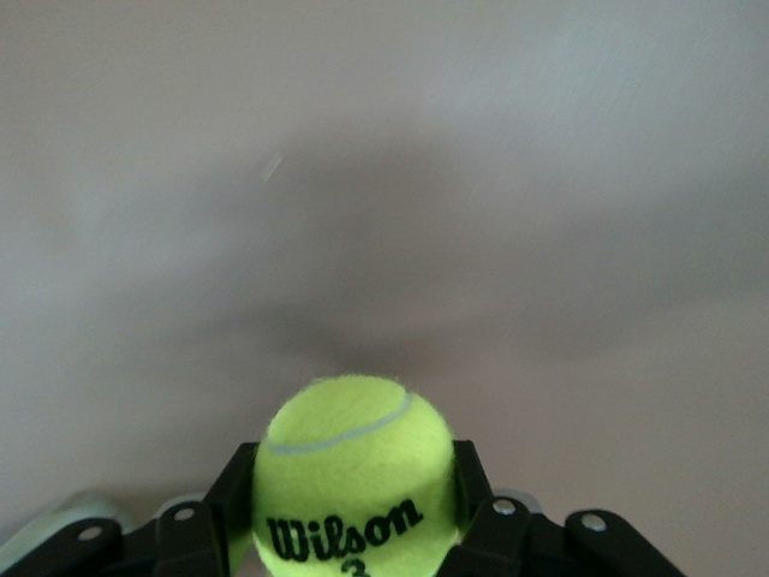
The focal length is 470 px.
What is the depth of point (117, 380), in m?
0.314
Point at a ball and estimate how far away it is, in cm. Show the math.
Location: (353, 463)
Endpoints: (254, 476), (452, 476)
Size in pixels = 452 - 254 = 198 px
Actual size ≈ 5.6 cm
Distance from the camera = focal length · actual size / size in pixels = 470 · 5.6 / 198 = 13.3 cm
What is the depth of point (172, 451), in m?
0.327
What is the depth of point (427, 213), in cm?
25.2
